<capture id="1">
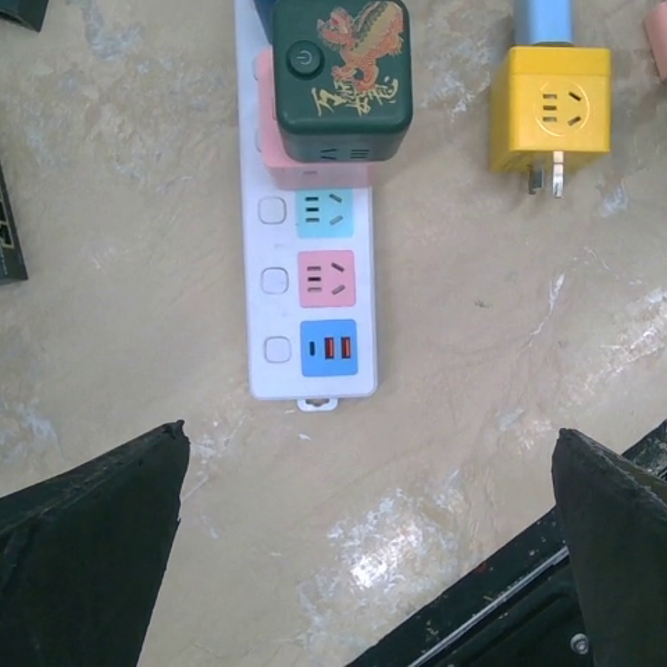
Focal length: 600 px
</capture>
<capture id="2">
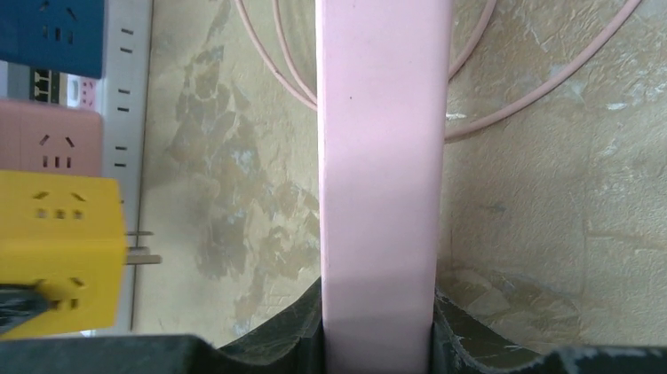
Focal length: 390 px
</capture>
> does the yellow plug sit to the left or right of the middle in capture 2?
left
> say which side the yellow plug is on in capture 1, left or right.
right
